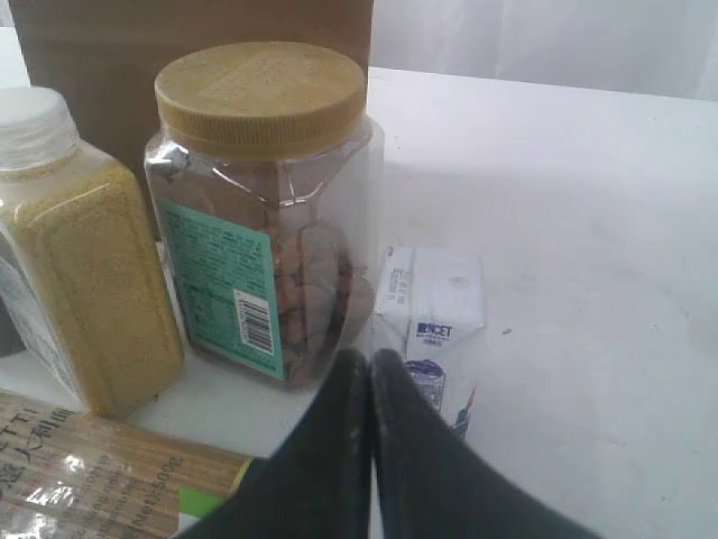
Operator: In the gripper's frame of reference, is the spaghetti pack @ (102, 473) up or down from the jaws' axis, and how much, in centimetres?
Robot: 10.6 down
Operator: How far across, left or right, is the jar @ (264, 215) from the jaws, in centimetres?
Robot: 4.1 to the left
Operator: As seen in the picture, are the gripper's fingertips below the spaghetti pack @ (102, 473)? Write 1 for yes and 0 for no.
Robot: 0
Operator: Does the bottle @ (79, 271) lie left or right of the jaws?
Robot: left
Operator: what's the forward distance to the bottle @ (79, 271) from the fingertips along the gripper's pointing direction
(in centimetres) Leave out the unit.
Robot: 11.8
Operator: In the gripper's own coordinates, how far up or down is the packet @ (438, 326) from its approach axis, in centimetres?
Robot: 3.6 down
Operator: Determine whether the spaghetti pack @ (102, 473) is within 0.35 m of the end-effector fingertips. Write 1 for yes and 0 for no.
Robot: 1
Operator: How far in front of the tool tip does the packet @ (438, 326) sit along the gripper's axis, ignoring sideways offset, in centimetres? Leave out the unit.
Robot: 9.8
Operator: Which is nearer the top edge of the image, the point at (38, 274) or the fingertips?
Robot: the point at (38, 274)
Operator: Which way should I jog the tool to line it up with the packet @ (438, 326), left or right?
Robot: right
